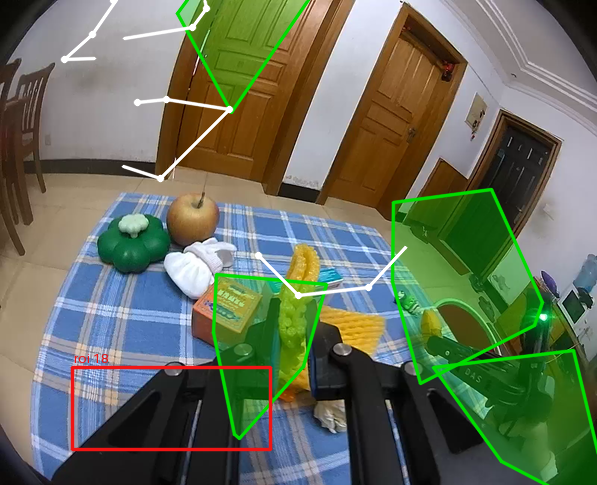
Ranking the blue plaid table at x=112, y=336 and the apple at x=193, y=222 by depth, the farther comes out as the apple.
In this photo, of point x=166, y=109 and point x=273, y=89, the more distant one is point x=273, y=89.
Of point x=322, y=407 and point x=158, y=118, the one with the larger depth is point x=158, y=118.
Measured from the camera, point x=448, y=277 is 179.6 centimetres away.
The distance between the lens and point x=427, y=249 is 212.4 centimetres.
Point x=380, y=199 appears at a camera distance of 240.7 centimetres.
